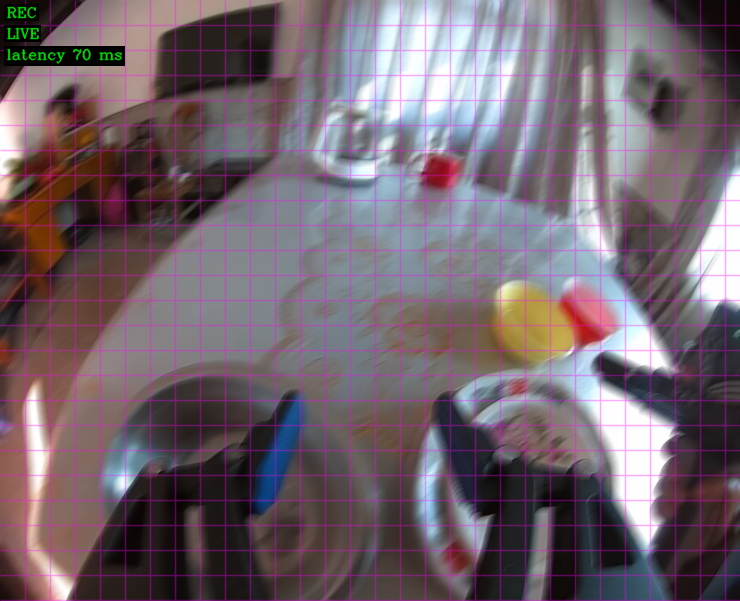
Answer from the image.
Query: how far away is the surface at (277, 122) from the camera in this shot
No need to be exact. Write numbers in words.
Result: one hundred forty-six centimetres
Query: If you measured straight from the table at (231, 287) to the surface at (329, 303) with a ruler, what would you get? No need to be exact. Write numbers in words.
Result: eleven centimetres
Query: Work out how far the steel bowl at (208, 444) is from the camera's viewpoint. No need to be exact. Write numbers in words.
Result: seventeen centimetres
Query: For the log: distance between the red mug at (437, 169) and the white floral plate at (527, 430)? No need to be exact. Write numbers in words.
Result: sixty centimetres
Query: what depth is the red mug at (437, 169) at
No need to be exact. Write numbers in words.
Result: fifty-nine centimetres
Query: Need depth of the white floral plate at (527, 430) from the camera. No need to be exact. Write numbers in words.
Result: twenty centimetres
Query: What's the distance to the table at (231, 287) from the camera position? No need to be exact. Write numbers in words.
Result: twenty-nine centimetres
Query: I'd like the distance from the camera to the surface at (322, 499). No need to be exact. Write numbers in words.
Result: sixteen centimetres
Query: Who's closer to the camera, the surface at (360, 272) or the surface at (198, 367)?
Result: the surface at (198, 367)
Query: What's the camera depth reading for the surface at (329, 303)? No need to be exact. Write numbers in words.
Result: thirty centimetres
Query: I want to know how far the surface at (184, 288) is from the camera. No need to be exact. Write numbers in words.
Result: twenty-eight centimetres
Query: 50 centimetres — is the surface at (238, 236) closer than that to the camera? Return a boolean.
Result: true
